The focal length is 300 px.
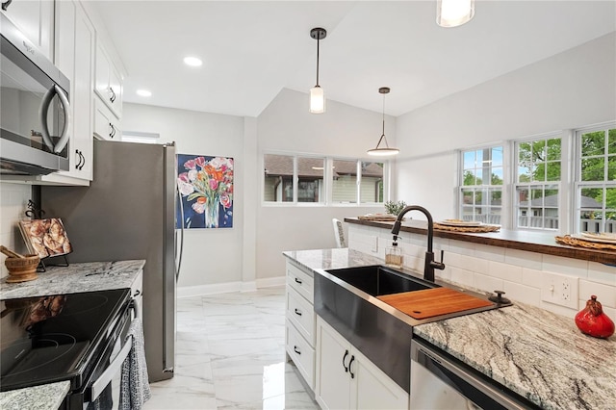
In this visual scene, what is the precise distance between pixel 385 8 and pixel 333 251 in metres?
2.31

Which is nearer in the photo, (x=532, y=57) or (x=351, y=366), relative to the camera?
(x=351, y=366)

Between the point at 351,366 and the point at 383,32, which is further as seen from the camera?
the point at 383,32

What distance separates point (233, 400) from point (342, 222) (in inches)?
145

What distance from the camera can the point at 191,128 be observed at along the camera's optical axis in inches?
164

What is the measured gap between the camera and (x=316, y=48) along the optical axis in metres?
2.87

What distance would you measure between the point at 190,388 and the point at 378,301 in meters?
1.74

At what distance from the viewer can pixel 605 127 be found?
3.20 meters

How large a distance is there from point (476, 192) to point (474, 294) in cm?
372

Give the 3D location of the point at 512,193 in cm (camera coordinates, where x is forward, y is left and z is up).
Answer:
(413, -282, 15)

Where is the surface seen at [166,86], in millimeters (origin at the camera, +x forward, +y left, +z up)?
(3314, 1560, 1315)

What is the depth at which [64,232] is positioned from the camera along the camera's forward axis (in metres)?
2.03

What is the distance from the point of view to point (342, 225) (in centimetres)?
519

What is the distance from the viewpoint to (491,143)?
14.0ft

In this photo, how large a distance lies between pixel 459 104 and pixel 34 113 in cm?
499

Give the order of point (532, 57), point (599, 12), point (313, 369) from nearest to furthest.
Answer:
point (313, 369), point (599, 12), point (532, 57)

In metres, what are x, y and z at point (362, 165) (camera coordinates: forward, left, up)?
(5.64, -1.02, 0.75)

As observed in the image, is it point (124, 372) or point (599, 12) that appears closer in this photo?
point (124, 372)

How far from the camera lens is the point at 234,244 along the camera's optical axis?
4.46 meters

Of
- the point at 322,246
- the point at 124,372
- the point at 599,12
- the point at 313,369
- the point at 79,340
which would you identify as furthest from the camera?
the point at 322,246

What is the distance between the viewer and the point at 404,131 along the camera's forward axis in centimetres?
567

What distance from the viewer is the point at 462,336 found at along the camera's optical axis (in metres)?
1.00

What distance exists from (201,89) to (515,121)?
396 centimetres
